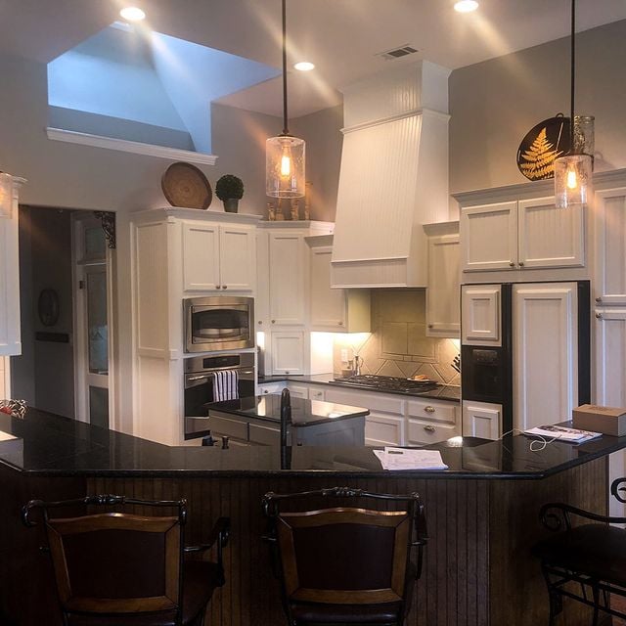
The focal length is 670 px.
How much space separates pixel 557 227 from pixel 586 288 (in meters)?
0.42

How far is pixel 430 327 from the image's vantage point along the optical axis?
16.8 feet

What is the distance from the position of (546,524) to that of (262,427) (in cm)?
196

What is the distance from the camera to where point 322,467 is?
2.43 metres

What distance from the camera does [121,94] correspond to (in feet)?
18.7

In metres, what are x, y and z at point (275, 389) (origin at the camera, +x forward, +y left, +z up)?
(5.95, 0.34, -0.69)

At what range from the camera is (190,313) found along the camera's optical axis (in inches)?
205

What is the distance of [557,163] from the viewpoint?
288 centimetres

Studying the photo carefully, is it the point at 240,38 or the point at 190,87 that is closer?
the point at 240,38

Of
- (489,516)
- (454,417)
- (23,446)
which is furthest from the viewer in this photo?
(454,417)

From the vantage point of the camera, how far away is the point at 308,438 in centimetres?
385

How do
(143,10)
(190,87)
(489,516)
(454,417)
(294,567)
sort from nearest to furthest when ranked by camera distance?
(294,567) < (489,516) < (143,10) < (454,417) < (190,87)

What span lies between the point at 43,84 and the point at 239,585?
4058mm

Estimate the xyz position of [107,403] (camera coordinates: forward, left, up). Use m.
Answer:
(5.80, 1.79, -0.79)

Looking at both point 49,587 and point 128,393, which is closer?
point 49,587

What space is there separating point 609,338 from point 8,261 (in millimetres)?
3657

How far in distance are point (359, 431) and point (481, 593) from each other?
1.83 m

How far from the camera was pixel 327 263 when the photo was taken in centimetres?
589

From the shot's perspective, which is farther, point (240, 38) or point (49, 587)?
point (240, 38)

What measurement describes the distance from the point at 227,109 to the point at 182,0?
230 centimetres

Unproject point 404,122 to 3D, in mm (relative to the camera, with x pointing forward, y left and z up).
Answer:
(5168, -710, 1477)

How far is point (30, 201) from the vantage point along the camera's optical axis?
491 centimetres

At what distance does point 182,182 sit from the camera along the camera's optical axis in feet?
18.3
